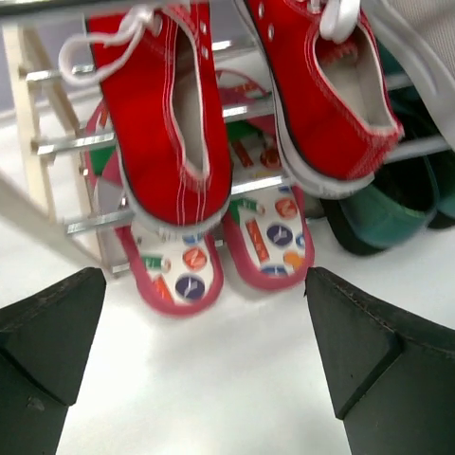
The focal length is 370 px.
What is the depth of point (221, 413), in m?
0.382
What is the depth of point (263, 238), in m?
0.363
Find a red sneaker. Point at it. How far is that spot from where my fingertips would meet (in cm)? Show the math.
Where the fingertips would meet: pixel (204, 273), depth: about 14.9 cm
Red sneaker: pixel (339, 127), depth: about 19.3 cm
Forward = object depth - fingertip depth = 19.3 - 14.9 = 4.4 cm
Right of the fingertips: about 6.9 cm
Down from the fingertips: about -7.1 cm
Distance = sqrt(forward^2 + right^2 + down^2) = sqrt(4.4^2 + 6.9^2 + (-7.1)^2) = 10.8 cm
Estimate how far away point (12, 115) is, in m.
0.446
